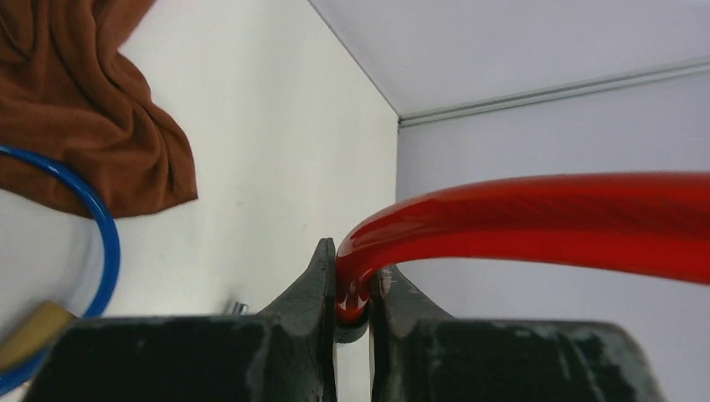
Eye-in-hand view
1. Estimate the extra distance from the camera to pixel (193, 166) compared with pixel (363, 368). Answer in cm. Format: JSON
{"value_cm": 33.3}
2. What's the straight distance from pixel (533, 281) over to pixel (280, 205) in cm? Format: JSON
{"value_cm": 60.0}
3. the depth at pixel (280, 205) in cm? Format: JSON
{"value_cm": 52.1}
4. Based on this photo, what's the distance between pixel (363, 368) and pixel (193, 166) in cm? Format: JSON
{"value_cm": 38.2}
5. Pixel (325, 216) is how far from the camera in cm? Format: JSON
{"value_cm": 62.8}
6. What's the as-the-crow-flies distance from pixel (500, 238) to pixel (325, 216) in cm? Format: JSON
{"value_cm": 57.1}
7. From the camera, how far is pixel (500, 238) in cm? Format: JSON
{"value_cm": 6.4}
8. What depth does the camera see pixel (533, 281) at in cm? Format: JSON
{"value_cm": 80.2}
